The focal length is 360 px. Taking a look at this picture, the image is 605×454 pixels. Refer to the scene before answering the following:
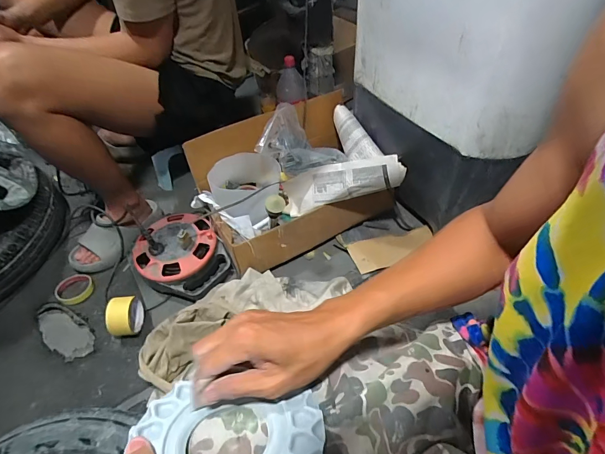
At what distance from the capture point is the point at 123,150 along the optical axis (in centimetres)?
122.8

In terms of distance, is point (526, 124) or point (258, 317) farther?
point (526, 124)

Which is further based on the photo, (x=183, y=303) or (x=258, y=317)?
(x=183, y=303)

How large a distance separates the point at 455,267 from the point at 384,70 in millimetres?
568

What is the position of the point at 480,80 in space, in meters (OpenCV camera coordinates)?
(0.297, -0.245, 0.616)

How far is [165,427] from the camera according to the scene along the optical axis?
1.055 feet

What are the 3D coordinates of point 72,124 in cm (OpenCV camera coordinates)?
(-45.3, -20.1, 69.9)

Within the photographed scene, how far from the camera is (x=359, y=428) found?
33.5 cm

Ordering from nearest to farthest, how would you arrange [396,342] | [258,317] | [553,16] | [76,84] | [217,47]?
[258,317] < [396,342] < [553,16] < [76,84] < [217,47]

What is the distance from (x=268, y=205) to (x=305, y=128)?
0.310 metres

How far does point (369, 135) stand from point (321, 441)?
817 mm

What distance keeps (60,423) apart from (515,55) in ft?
2.951

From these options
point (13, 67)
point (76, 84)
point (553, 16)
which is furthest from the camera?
point (76, 84)

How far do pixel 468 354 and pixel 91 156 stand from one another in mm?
772

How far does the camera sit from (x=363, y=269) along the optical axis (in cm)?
91.2

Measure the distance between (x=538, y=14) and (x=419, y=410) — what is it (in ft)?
1.753

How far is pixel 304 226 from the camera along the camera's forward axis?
2.883 ft

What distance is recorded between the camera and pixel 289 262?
3.058ft

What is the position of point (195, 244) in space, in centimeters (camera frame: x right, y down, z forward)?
(-26.3, 4.4, 87.6)

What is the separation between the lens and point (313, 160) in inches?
35.78

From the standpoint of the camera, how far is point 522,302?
29.1 cm

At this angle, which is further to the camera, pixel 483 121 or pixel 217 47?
pixel 217 47

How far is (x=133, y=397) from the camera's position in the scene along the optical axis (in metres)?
0.747
